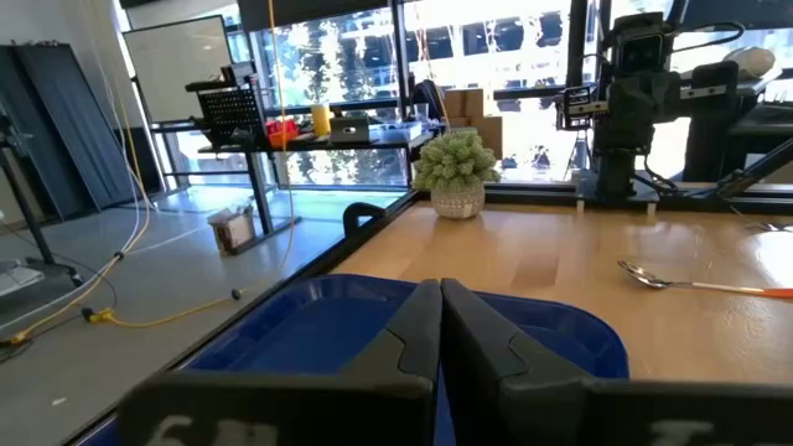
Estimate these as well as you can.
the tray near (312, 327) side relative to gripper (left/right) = left
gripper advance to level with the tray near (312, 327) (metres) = 0.264
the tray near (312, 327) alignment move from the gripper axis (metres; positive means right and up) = [-0.103, -0.189]
